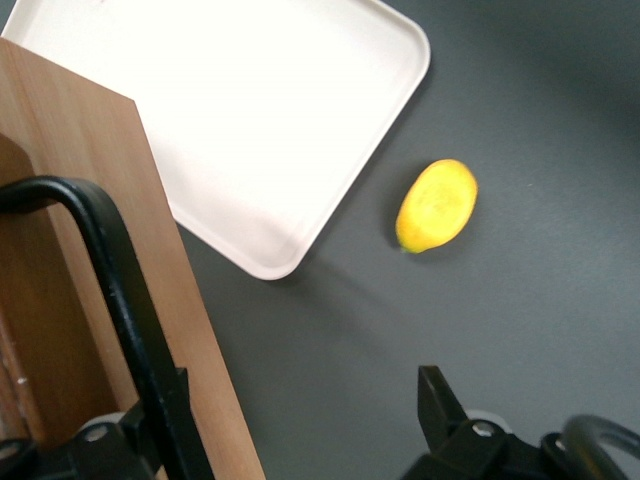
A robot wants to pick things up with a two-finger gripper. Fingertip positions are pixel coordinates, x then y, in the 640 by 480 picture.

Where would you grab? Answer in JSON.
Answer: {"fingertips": [[396, 185], [468, 230]]}

